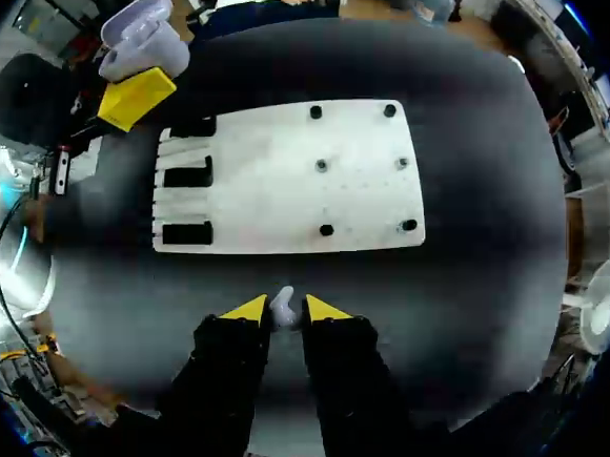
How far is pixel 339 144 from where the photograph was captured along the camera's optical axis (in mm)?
208

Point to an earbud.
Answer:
(282,307)

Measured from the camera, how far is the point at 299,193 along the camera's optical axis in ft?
0.684

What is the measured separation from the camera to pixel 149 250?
0.223 m

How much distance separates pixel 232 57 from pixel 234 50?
0.052ft

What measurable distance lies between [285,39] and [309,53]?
51 millimetres

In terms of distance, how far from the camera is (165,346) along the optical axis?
0.216 m

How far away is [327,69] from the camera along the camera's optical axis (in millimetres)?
220

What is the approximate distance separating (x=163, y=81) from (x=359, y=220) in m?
0.187

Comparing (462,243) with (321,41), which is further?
(321,41)

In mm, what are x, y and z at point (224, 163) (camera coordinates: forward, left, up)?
(215, 84, 68)

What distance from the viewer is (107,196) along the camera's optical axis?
0.768 ft

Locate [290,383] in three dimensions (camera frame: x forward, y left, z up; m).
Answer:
(0.205, 0.013, -0.175)

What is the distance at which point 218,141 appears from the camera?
21.7cm

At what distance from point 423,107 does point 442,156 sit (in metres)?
0.064

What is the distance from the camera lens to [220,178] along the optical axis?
0.215 meters
